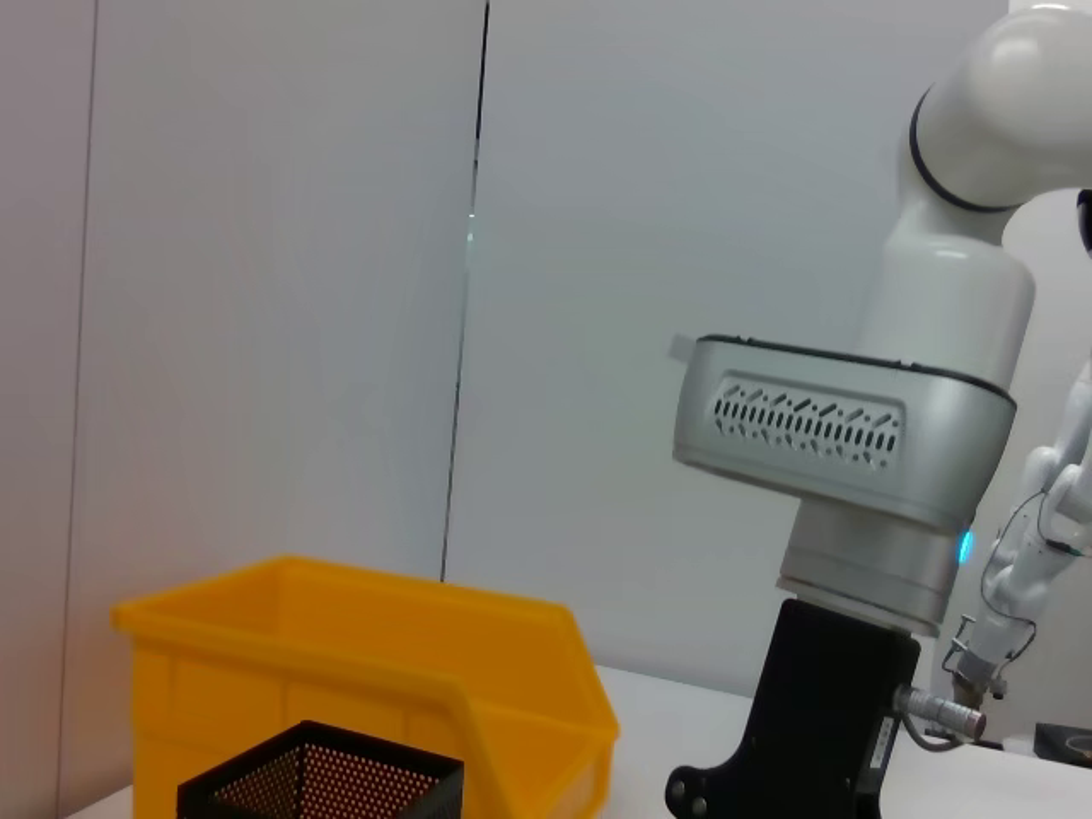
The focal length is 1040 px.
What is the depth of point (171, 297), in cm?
57.6
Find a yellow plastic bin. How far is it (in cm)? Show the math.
Location: (480, 678)
Edges: (133, 688), (601, 688)
Size in pixels = 601 − 133 = 468 px
True size ≈ 23.1 cm
Distance from the camera = focal length × true size / size in pixels = 1040 × 23.1 / 468 = 51.3 cm
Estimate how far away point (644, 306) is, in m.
0.825
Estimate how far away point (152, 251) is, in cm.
56.0
